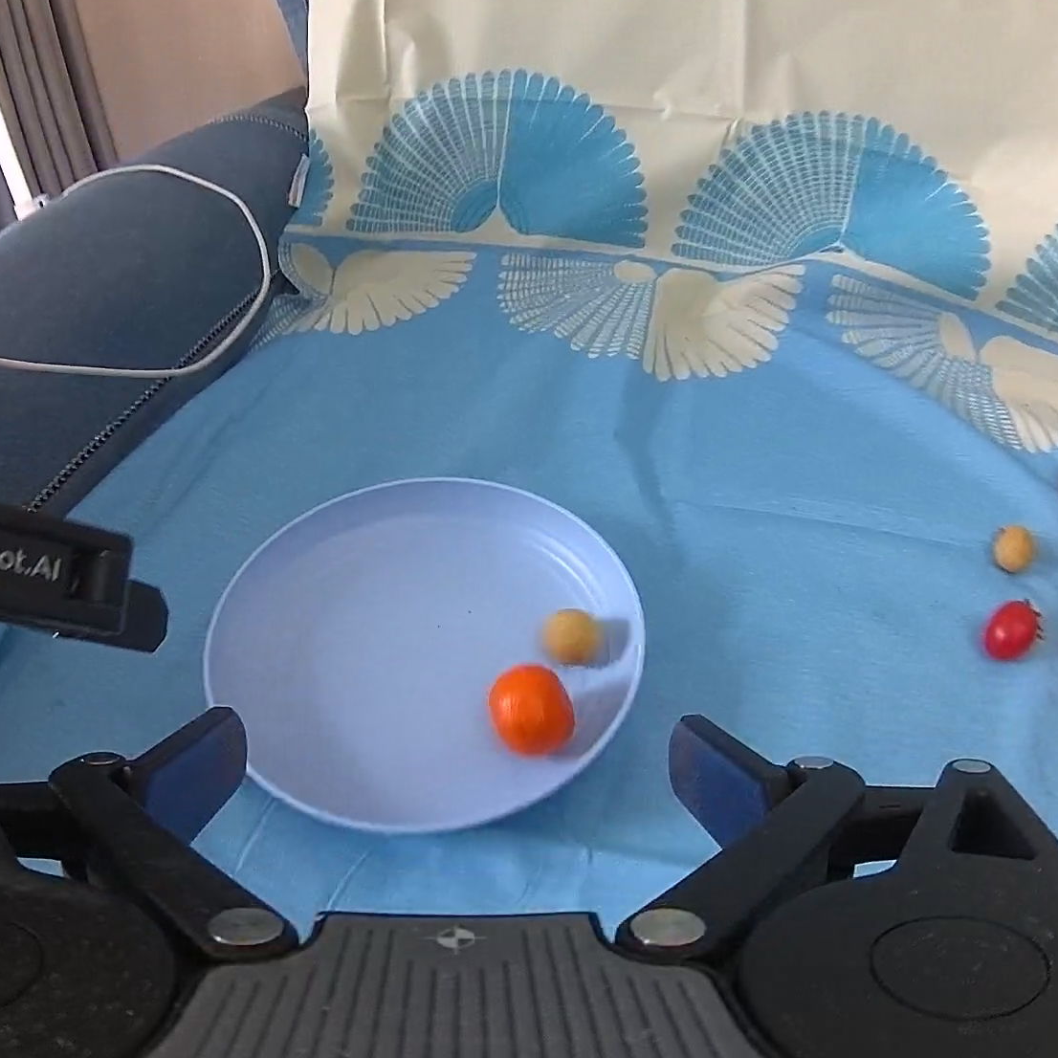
Which side of the image, left or right, is nearer to the plate located at (362, 637)?
(A) right
(B) left
B
Which side of the image, right or left, is nearer to the plate located at (362, 637)?
(A) right
(B) left
B
